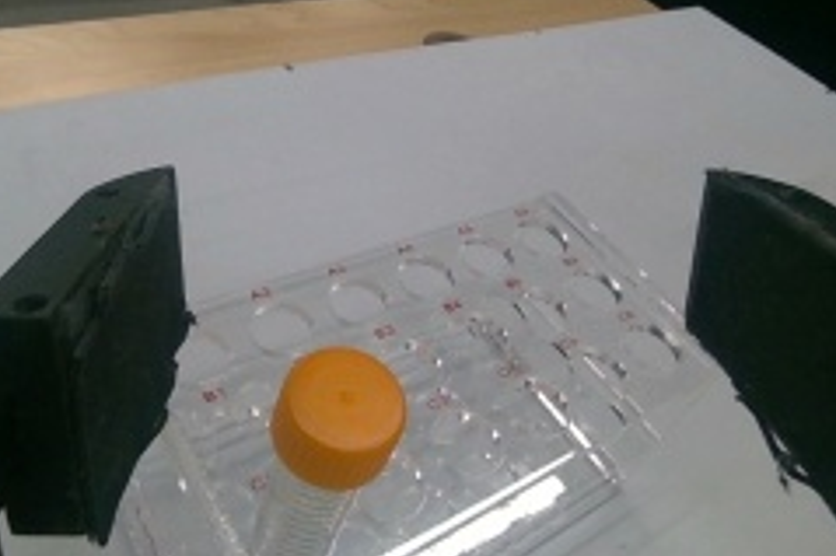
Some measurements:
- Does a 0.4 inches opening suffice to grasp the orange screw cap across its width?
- nope
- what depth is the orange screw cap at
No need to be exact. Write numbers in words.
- five inches
